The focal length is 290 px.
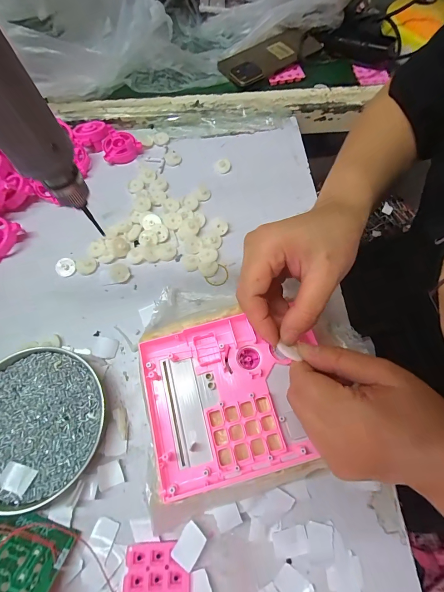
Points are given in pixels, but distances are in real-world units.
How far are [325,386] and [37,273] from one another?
0.352 metres

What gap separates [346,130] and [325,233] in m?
0.370

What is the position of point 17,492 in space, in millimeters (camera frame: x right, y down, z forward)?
(-177, 170, 253)

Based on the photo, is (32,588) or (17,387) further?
(17,387)

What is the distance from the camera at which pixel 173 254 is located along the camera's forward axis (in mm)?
360

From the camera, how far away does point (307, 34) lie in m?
0.501

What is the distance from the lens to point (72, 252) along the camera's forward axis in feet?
1.204

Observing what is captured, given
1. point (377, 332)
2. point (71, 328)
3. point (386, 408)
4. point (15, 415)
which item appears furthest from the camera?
point (377, 332)

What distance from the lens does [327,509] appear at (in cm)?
25.4

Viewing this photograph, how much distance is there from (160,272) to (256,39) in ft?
1.469

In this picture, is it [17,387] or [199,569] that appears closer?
[199,569]

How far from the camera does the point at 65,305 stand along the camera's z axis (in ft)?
1.123

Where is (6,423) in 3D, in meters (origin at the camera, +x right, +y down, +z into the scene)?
(-0.205, 0.122, 0.277)

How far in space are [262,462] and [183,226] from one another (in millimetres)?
265

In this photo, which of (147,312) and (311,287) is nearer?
(311,287)

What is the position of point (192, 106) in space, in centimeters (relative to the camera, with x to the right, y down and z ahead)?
(-4.6, -28.9, 44.6)

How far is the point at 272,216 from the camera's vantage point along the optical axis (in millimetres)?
389

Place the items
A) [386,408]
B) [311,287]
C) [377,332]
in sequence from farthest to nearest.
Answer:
1. [377,332]
2. [311,287]
3. [386,408]

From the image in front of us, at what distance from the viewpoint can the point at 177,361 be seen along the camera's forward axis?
27.9 cm

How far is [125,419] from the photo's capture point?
286mm

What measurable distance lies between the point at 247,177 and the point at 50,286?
29.6 centimetres

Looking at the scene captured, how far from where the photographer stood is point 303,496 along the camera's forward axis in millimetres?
257

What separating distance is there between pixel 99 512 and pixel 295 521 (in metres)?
0.172
